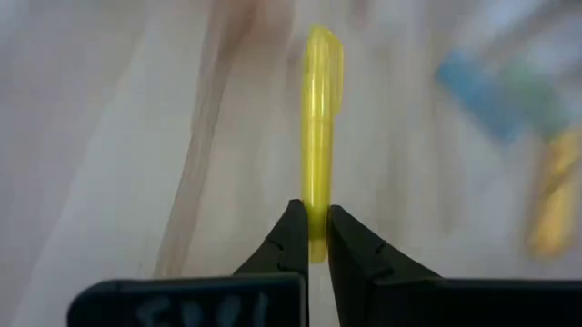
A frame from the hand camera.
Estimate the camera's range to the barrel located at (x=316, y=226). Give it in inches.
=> 3.8 in.
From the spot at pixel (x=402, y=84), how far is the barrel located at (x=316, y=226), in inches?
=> 6.0 in.
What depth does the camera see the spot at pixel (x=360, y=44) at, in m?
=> 0.209 m.
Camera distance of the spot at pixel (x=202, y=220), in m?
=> 0.137 m.
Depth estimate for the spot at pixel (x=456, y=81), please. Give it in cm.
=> 22.9 cm.
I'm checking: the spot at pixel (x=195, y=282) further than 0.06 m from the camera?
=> No.
